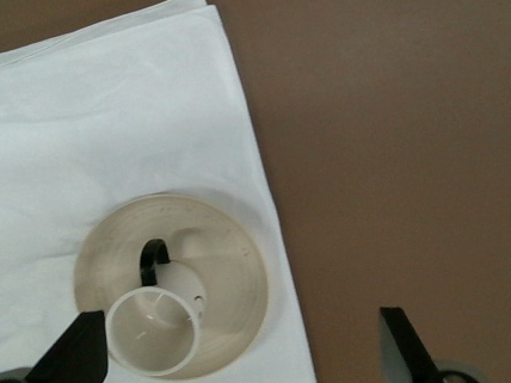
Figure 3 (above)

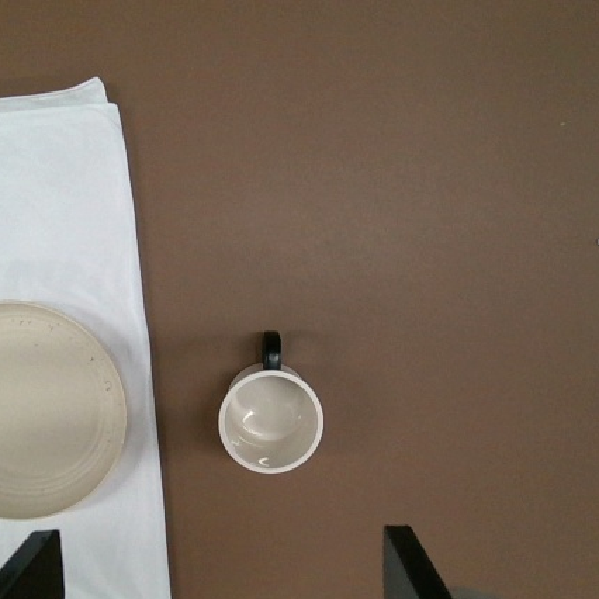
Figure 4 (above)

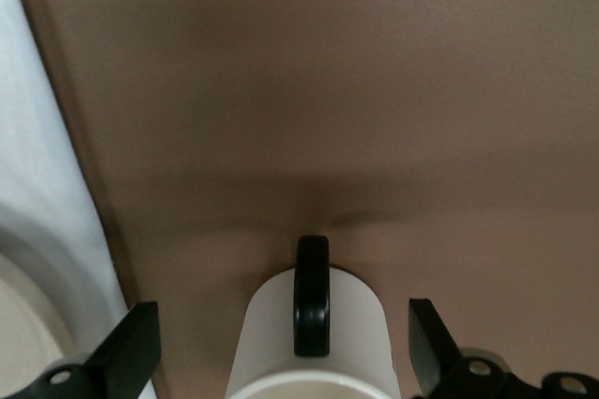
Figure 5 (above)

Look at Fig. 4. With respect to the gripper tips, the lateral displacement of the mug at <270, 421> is 26 mm to the right.
